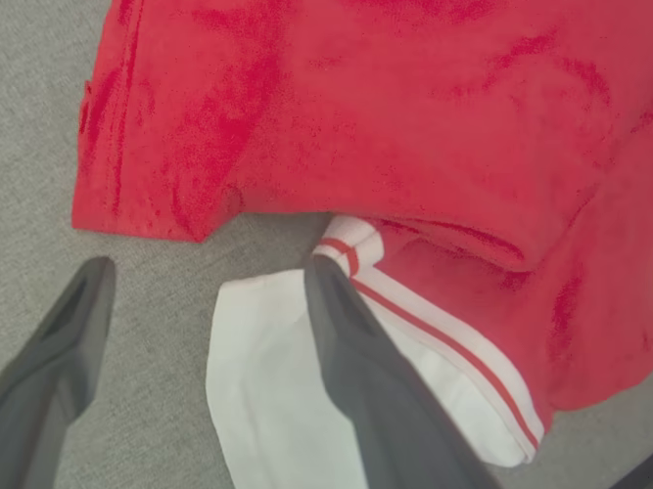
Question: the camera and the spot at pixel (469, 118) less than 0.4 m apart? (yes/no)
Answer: yes

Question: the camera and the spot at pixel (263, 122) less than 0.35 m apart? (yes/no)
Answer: yes

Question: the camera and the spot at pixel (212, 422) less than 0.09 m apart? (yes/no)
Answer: no

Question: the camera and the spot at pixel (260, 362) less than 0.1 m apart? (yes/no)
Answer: no

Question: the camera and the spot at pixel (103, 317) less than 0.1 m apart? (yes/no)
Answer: yes

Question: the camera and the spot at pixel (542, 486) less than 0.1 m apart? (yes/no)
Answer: no

